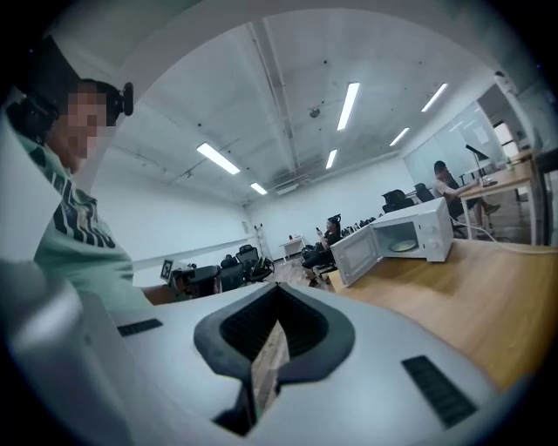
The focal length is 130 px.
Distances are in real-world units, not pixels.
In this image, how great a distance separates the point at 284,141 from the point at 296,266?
12.097 ft

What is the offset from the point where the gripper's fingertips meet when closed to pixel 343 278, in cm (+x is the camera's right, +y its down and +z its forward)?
(35.0, 25.6, 53.4)

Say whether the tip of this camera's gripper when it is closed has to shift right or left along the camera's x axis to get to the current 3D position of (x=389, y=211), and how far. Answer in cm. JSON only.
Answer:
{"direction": "right", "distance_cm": 149.8}

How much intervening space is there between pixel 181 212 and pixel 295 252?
451.9 centimetres

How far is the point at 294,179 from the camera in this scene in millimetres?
5082

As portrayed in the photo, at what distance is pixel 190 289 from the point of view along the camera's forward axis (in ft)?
0.913

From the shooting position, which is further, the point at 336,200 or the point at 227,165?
the point at 336,200

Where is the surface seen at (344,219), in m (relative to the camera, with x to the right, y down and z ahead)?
(2.701, -0.096, 5.207)

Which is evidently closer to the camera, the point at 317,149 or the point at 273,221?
the point at 317,149

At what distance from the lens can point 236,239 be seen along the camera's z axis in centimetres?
469.0

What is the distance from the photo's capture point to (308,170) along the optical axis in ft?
17.107

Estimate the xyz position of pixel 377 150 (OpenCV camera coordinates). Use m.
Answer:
(4.255, -3.110, 4.566)

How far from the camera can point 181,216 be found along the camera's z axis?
264.3 centimetres

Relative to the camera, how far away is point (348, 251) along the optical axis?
680 millimetres

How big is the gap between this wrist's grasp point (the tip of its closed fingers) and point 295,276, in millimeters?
3425

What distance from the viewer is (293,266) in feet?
13.639

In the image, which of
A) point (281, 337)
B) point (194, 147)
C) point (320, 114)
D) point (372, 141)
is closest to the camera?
point (281, 337)

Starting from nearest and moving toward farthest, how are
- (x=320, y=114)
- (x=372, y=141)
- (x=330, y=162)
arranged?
1. (x=320, y=114)
2. (x=330, y=162)
3. (x=372, y=141)

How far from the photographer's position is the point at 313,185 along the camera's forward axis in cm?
559.1

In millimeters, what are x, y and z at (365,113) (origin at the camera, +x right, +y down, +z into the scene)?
(2676, -3386, 3006)

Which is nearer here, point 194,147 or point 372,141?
point 194,147

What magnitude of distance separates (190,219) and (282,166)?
346.4cm

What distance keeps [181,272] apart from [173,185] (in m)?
3.398

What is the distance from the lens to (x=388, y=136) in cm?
437.2

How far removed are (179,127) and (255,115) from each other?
4.633ft

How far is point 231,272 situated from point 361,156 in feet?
20.661

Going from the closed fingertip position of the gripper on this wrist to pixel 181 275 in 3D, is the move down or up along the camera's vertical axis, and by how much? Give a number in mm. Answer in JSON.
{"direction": "down", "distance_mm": 86}
